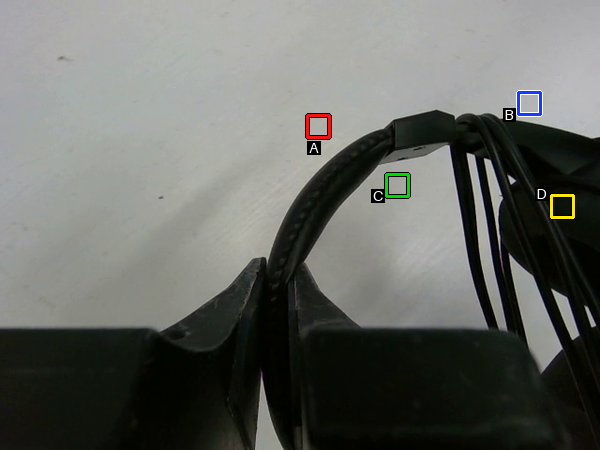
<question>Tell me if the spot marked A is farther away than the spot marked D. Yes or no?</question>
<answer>Yes</answer>
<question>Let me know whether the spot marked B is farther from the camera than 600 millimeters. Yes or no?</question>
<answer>No</answer>
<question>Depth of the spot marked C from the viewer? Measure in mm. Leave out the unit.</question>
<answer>320</answer>
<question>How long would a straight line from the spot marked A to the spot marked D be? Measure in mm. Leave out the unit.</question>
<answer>215</answer>
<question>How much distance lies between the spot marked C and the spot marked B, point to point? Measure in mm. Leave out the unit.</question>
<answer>157</answer>
